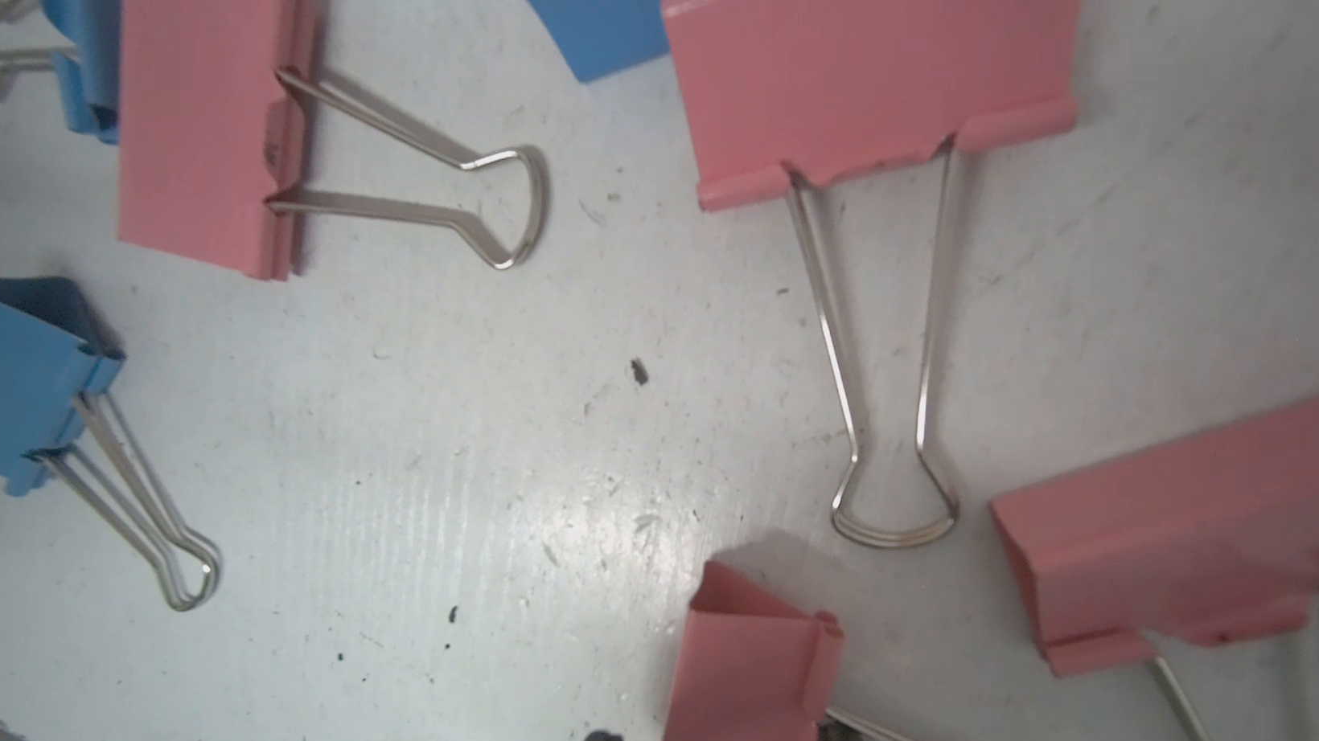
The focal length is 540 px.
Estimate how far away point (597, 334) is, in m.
0.10
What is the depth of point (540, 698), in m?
0.11
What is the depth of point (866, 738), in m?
0.09
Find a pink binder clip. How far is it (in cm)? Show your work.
Location: (217, 27)
Opposite edges: (122, 81), (545, 200)
Size in pixels = sqrt((545 - 122)^2 + (200 - 81)^2) = 439 px
Real size: about 7.6 cm
Distance = focal length * real size / size in pixels = 540 * 7.6 / 439 = 9.3 cm
